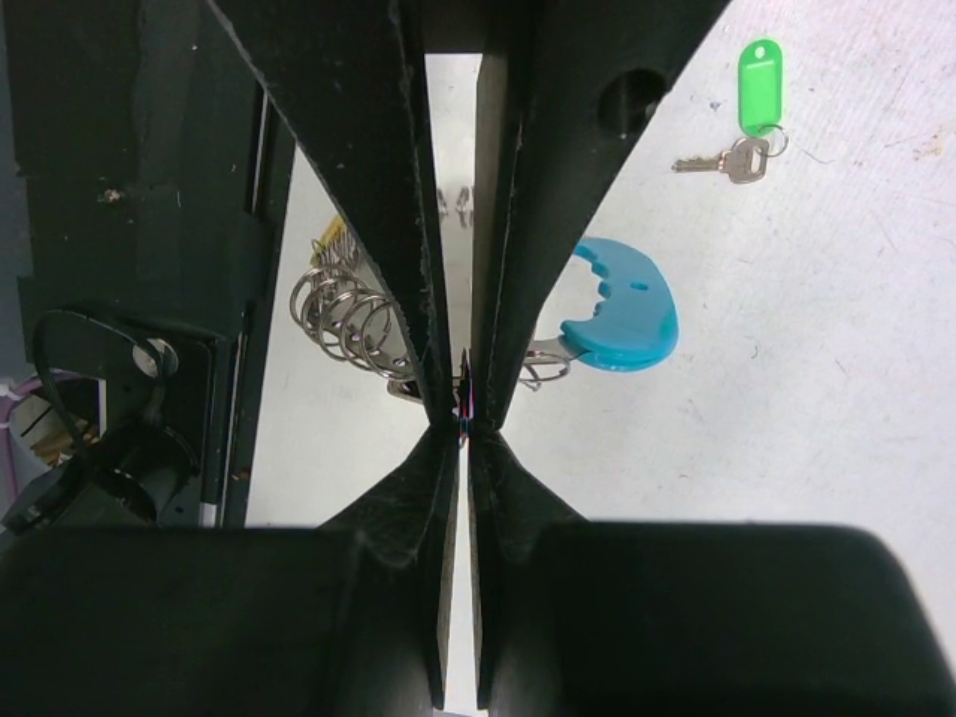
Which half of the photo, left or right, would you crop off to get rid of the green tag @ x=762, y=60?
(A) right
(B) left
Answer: A
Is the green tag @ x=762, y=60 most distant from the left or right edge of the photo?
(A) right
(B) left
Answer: B
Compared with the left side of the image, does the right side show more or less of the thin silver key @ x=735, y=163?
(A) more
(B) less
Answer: A
